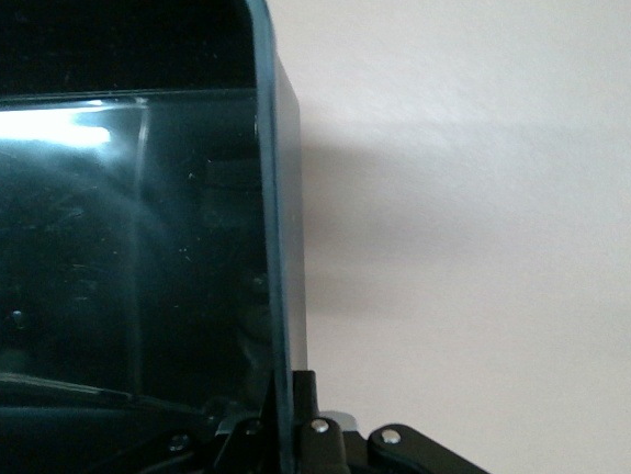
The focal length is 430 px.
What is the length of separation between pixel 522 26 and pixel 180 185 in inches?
8.77

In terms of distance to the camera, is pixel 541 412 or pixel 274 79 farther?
pixel 541 412

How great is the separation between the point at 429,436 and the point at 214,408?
0.18m

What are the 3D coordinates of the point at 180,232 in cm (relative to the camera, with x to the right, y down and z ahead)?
(-6.7, -0.2, 21.1)

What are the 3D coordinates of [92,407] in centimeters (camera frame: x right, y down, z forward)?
(-12.1, 9.3, 23.1)

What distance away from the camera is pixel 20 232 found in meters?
0.22

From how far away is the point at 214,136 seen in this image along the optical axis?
0.655ft

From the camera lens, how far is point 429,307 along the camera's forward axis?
0.974 feet

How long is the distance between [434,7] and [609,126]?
13.4 cm

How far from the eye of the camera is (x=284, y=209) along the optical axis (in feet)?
0.31

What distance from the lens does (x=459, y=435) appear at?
316 mm

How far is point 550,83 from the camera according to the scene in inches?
10.24

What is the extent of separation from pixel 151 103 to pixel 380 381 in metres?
0.24

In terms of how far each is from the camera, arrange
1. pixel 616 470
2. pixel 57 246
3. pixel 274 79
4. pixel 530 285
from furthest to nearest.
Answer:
pixel 616 470 → pixel 530 285 → pixel 57 246 → pixel 274 79

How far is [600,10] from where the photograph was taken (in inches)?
9.83

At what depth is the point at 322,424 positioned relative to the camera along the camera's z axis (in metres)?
0.12

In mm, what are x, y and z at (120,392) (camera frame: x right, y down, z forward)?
(-106, 85, 231)

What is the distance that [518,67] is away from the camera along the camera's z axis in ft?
0.85

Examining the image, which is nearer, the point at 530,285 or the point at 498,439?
the point at 530,285

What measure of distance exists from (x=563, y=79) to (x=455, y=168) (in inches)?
3.28

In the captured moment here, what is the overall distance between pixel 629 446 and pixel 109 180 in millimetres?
393

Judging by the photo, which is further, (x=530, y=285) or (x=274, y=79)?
(x=530, y=285)

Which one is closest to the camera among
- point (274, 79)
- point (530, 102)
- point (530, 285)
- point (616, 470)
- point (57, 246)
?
point (274, 79)
